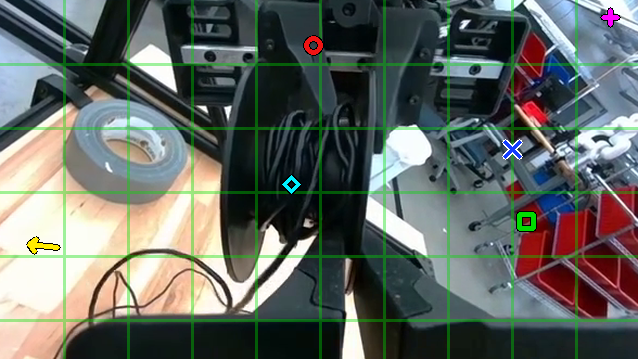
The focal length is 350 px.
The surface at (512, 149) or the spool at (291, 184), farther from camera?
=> The surface at (512, 149).
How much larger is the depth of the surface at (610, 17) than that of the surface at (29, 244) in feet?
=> Around 12.4 ft.
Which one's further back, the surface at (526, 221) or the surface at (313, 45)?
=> The surface at (526, 221).
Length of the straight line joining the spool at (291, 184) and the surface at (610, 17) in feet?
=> Around 18.3 ft.
